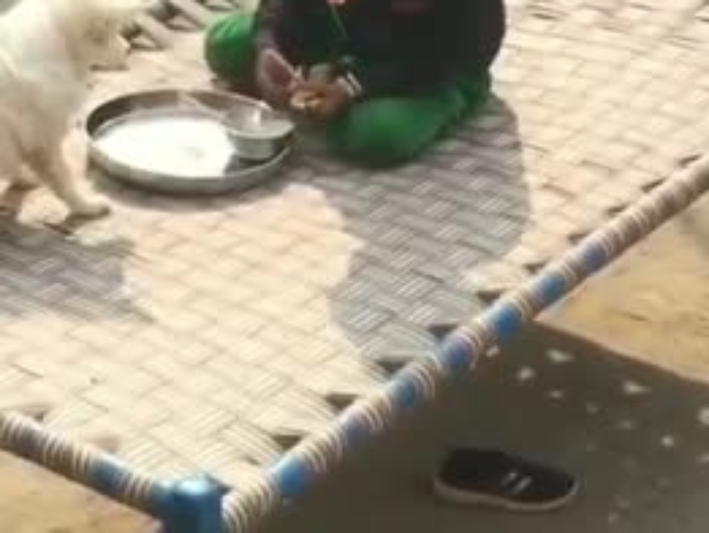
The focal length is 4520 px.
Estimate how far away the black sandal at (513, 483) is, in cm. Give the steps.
Opposite edges: (436, 470), (577, 490)
Actual size ≈ 20.0 cm
Size in pixels = sqrt((577 - 436)^2 + (490 - 470)^2) = 142 px
Distance from the camera = focal length * actual size / size in pixels = 4520 * 20.0 / 142 = 636.6 cm
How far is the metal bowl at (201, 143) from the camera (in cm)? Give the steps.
Opposite edges: (87, 143), (293, 143)
Actual size ≈ 29.2 cm
Size in pixels = 293 - 87 = 206 px
Distance from the camera = focal length * actual size / size in pixels = 4520 * 29.2 / 206 = 640.7 cm
